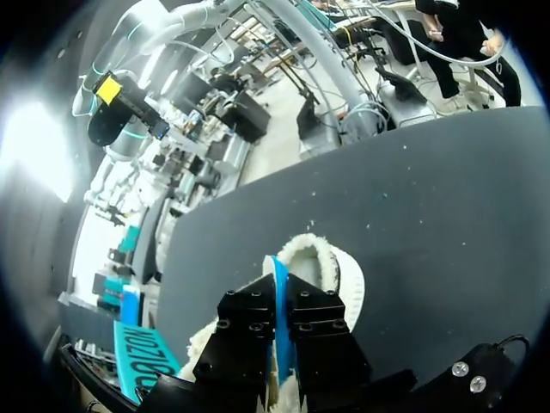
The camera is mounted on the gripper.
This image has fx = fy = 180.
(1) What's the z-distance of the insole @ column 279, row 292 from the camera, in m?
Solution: About 0.09 metres.
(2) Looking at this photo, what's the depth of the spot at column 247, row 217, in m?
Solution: Around 0.29 metres.
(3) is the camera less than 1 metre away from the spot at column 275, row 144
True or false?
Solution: False.
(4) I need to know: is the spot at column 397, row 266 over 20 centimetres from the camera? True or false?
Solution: False.
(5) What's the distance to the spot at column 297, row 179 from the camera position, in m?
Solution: That's 0.25 metres.
